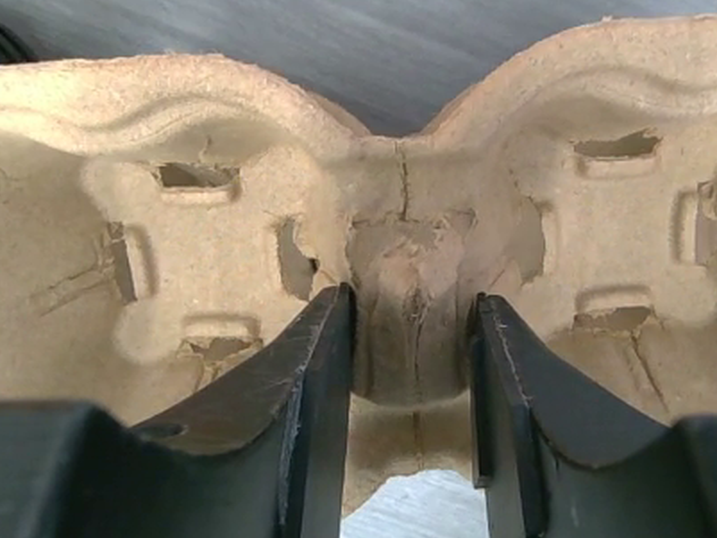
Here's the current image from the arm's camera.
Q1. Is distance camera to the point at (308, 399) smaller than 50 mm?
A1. Nope

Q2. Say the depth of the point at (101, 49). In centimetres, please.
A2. 26.9 cm

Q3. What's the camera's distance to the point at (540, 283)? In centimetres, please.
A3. 16.7 cm

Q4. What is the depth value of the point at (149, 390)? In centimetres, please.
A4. 18.1 cm

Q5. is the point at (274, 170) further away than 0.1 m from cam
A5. Yep

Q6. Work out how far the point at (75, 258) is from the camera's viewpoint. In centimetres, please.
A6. 17.1 cm

